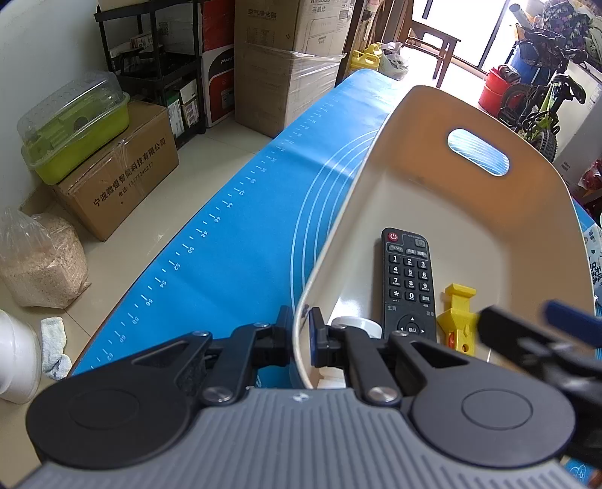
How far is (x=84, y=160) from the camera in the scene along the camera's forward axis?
559 millimetres

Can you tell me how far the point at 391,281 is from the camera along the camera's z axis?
0.220 meters

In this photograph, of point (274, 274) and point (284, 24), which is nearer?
point (274, 274)

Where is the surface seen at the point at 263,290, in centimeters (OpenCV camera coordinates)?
(-3.3, 3.7, 23.0)

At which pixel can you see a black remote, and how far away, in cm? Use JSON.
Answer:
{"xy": [409, 286], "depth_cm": 21.9}

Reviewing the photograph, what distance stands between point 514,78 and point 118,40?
7.243ft

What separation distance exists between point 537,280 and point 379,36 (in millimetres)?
1864

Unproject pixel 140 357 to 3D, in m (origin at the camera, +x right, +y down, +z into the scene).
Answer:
(-0.049, 0.034, 0.070)

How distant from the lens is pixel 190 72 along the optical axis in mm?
777

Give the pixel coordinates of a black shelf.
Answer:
(151,56)

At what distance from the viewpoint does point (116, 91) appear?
558 millimetres

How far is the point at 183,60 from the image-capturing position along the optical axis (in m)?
0.737

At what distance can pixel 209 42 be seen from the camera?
2.339ft

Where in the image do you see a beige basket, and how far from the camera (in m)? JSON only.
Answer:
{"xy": [470, 211], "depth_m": 0.301}

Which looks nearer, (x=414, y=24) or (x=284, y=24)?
(x=284, y=24)

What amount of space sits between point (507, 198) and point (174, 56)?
104.2 centimetres

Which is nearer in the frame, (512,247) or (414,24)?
(512,247)

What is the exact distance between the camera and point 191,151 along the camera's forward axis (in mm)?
930

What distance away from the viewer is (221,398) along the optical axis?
5.7cm

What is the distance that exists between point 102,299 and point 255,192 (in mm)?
633

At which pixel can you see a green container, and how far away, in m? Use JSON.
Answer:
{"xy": [75, 132], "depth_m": 0.491}
